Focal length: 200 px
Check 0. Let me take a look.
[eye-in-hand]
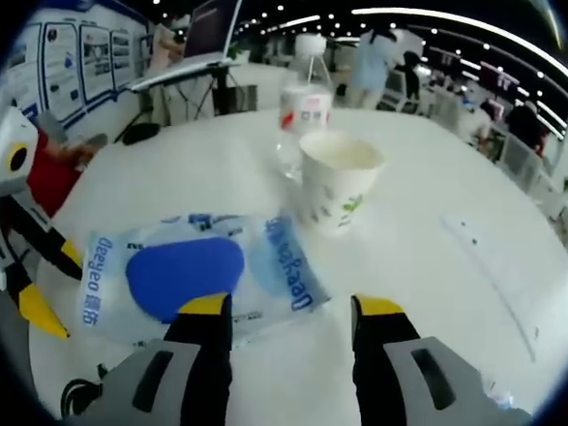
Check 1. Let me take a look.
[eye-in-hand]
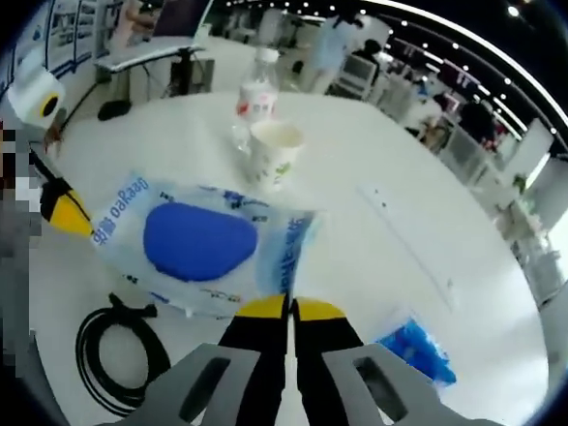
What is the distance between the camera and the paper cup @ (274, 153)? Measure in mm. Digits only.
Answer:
239
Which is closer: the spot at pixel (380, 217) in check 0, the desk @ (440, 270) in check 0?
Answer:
desk @ (440, 270) in check 0
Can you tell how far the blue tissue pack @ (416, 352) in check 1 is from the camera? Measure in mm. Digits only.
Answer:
150
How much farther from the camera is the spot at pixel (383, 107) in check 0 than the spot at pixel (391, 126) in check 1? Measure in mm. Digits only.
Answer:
1403
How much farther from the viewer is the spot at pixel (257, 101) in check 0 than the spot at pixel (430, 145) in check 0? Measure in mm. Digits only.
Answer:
1194
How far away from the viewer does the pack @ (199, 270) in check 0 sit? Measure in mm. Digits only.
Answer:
148
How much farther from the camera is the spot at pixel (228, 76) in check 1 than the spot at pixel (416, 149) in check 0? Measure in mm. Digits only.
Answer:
1148
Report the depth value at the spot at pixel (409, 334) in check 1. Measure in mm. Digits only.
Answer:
154
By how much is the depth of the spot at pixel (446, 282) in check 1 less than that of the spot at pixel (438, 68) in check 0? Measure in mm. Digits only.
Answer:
1500
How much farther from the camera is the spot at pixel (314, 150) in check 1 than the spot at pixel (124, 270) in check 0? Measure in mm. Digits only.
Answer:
253
